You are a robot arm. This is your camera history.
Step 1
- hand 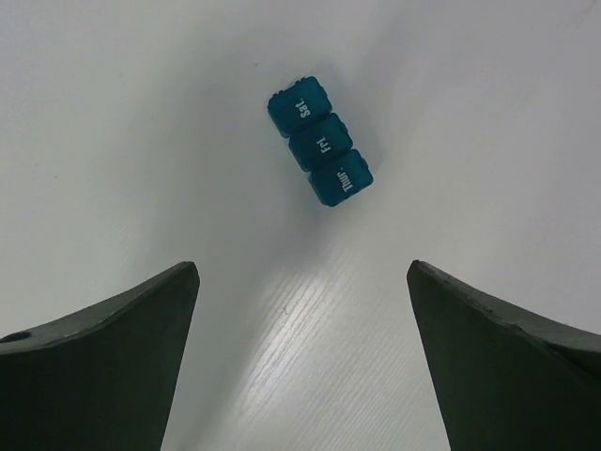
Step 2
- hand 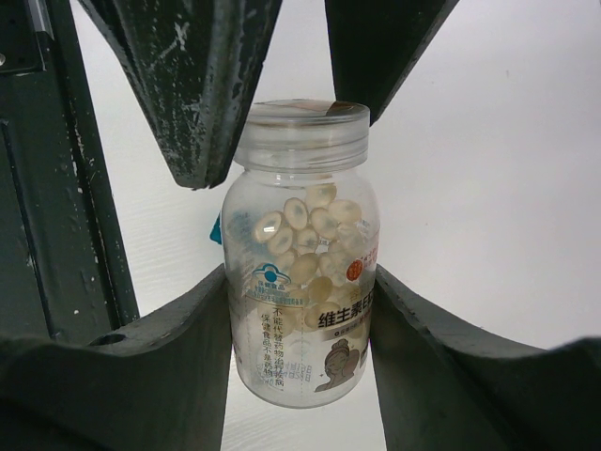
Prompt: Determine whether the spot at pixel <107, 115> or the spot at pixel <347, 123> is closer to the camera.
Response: the spot at pixel <347, 123>

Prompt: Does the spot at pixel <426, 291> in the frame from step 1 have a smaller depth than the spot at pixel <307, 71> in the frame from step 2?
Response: yes

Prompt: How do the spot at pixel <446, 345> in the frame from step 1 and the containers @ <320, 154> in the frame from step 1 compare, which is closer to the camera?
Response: the spot at pixel <446, 345> in the frame from step 1

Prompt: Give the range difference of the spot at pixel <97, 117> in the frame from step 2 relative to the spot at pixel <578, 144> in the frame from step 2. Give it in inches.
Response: -4.4 in

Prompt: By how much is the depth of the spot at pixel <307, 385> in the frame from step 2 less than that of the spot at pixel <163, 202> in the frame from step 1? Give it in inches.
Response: 5.8 in

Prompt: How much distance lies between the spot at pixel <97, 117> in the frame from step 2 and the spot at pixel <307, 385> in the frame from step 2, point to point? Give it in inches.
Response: 15.8 in

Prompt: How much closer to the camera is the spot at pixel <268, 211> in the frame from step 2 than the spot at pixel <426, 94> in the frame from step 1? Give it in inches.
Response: 7.3 in

